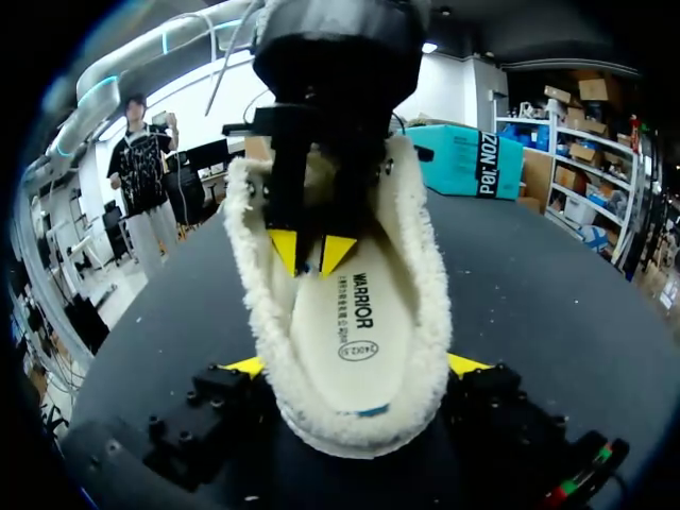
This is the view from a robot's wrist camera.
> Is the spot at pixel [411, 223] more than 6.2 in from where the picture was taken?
no
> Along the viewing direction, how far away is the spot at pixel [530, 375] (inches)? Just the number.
3.5
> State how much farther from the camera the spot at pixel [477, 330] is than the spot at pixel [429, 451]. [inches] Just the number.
2.1
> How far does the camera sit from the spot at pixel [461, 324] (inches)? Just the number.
5.1
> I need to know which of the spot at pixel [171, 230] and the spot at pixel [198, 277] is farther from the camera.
spot at pixel [171, 230]
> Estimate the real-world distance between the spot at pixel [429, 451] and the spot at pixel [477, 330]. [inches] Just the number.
3.2
